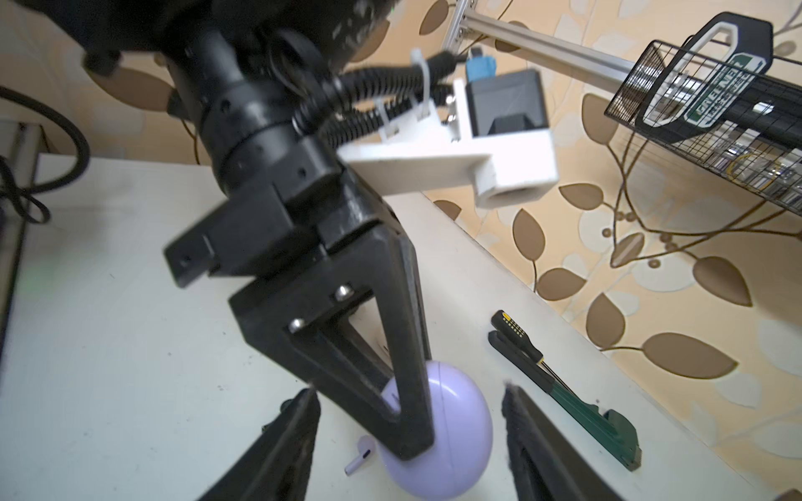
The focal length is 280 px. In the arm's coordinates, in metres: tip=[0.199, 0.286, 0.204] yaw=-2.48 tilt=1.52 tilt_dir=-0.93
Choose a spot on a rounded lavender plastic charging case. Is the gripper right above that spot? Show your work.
Rounded lavender plastic charging case: pixel (444, 472)
Where the gripper would land: (388, 433)
Gap right in the picture ≈ 0.025 m
Gap up in the picture ≈ -0.005 m
Picture right, in the arm's axes = (cos(yaw), sin(yaw)) = (cos(-2.48), sin(-2.48)) = (-0.789, -0.614)
Picture up, in the arm's axes = (-sin(yaw), cos(yaw)) = (0.614, -0.789)
Move = gap right × picture right + gap up × picture up = 0.025 × (-0.789, -0.614) + (-0.005) × (0.614, -0.789) = (-0.023, -0.011) m
Target = tip + move = (0.199, 0.286) + (-0.023, -0.011) = (0.176, 0.275) m
Length of the move = √((-0.023)² + (-0.011)²) = 0.025 m
Lined up (within 0.02 m)? 0.025 ≥ 0.02, so no
